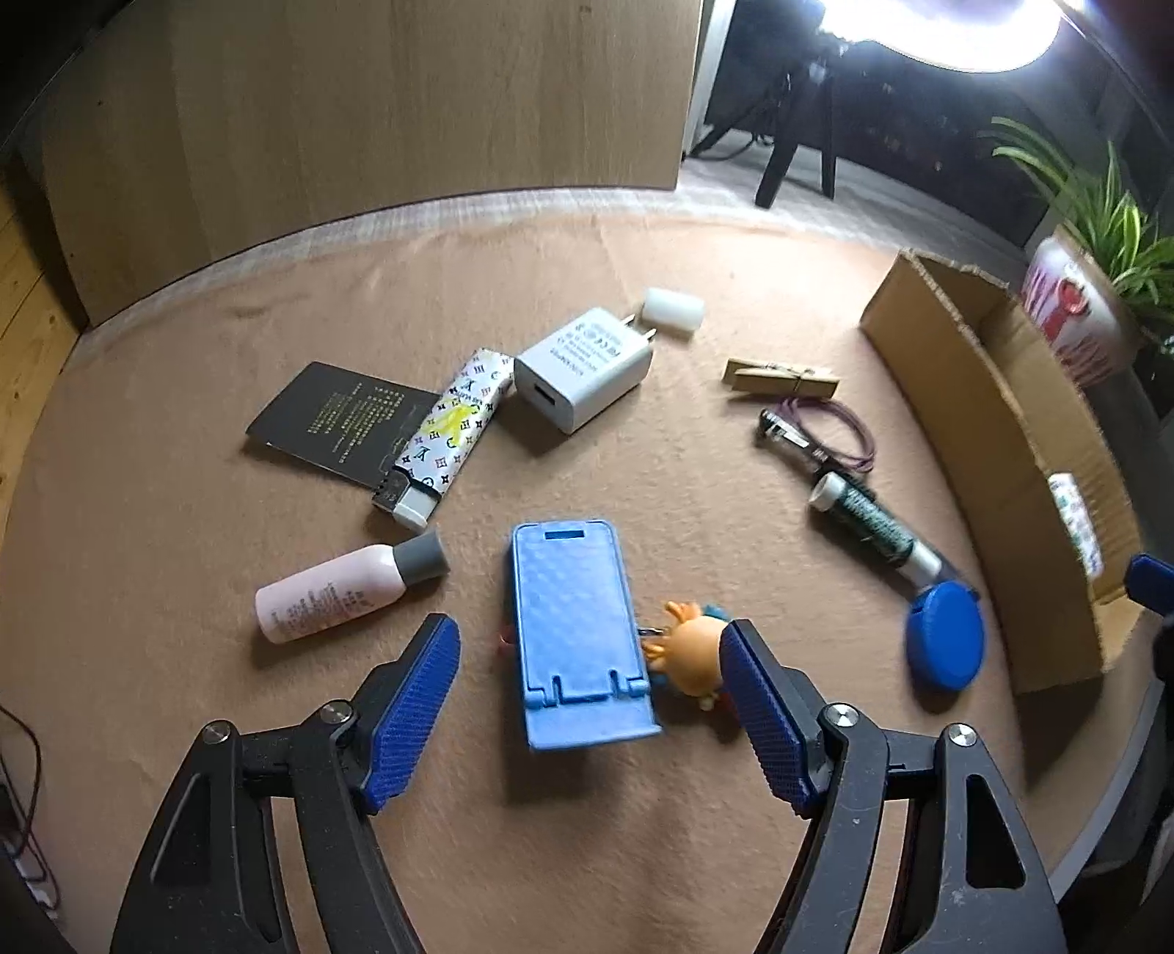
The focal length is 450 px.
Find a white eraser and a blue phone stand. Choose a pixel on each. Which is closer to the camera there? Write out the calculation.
White eraser: pixel (673, 310), depth ≈ 20.7 cm
Blue phone stand: pixel (577, 632), depth ≈ 13.1 cm
Compare the depths: 13.1 < 20.7
Closer: blue phone stand
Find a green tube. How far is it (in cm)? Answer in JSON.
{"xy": [874, 525], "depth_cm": 16.0}
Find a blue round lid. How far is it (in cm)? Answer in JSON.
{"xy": [945, 644], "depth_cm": 13.9}
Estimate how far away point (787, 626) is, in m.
0.153
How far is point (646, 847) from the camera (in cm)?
11.5
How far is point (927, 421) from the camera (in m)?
0.202
